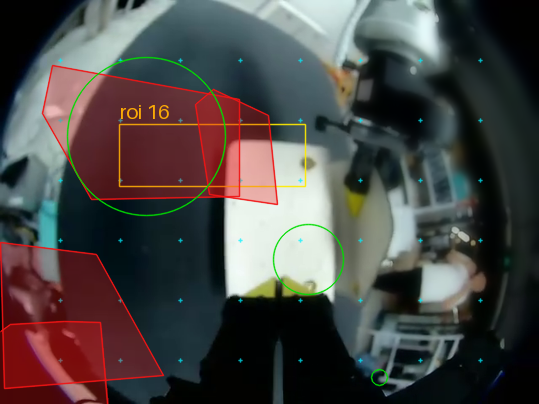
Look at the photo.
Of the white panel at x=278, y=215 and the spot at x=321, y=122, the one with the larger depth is the white panel at x=278, y=215.
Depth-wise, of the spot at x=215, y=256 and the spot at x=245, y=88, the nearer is the spot at x=215, y=256.
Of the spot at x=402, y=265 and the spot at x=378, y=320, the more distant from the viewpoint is the spot at x=402, y=265.
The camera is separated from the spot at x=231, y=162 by 7.7 inches.
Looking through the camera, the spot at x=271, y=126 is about 12.8 inches away.
